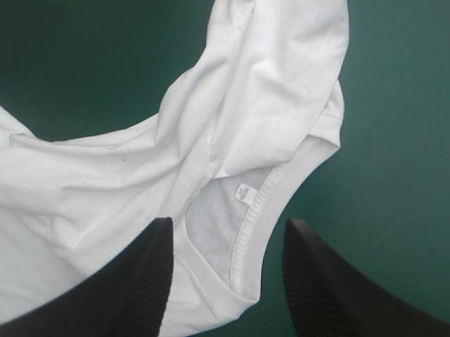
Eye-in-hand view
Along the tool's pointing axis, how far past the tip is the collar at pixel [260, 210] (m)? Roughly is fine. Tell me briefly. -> Roughly 0.15 meters ahead of the tips.
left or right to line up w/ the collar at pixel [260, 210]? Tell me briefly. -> right
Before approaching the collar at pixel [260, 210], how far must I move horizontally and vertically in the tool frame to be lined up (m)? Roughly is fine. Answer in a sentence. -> It's 0.03 meters right and 0.08 meters down in the gripper's frame.
